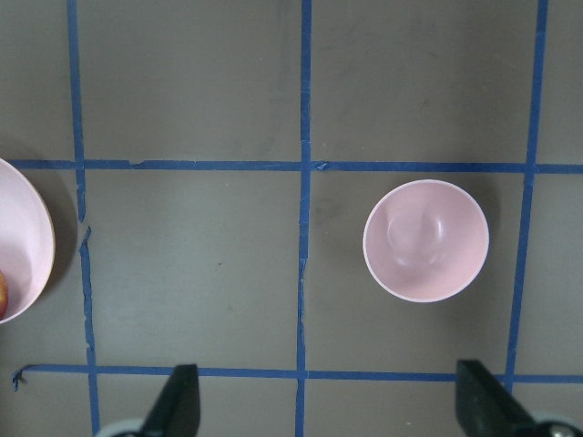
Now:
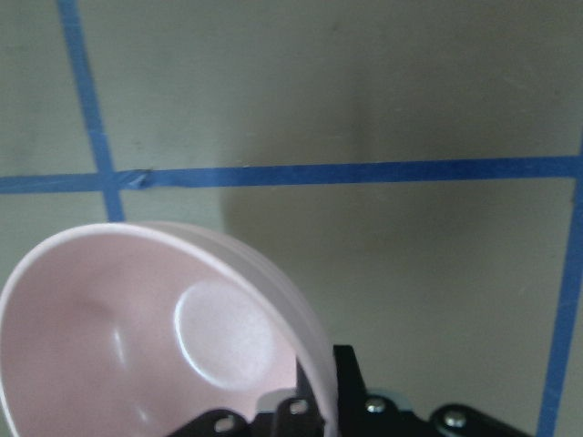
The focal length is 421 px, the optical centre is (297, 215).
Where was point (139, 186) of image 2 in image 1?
[322, 169]
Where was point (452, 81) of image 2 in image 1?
[471, 129]
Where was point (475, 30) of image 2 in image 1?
[480, 109]
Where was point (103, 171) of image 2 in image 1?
[304, 161]
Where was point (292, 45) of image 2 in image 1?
[404, 109]
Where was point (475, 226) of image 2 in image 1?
[480, 195]
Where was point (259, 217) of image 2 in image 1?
[379, 187]
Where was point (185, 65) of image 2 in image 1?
[355, 114]
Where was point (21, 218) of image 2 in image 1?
[252, 184]
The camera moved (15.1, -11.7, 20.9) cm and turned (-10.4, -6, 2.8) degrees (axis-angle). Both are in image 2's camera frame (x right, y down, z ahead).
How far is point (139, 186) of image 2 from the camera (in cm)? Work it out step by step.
In image 1: (322, 169)
Lens distortion: small
Without the rotation = (322, 169) rotated by (10.4, 6, -2.8) degrees = (364, 86)
Shift in x = 364 - 139 = 225 px
Pixels from centre = 364 - 297 = 67 px
Depth = (focal length · move right - pixels from centre · move ahead) / shift = (421 · 15.1 - 67 · 20.9) / 225 = (6357.1 - 1400.3) / 225 = 4956.8 / 225 = 22.0 cm
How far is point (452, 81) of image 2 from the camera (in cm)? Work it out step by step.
In image 1: (471, 129)
Lens distortion: small
Without the rotation = (471, 129) rotated by (10.4, 6, -2.8) degrees = (531, 28)
Shift in x = 531 - 452 = 79 px
Pixels from centre = 531 - 297 = 234 px
Depth = (focal length · move right - pixels from centre · move ahead) / shift = (421 · 15.1 - 234 · 20.9) / 79 = (6357.1 - 4890.6) / 79 = 1466.5 / 79 = 18.6 cm
